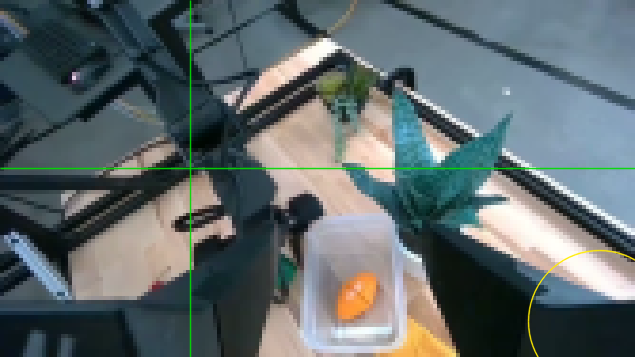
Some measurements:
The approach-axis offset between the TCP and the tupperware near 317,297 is 26cm.
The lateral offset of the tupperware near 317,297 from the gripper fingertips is 2cm left.
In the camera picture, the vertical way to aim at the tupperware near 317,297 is down.
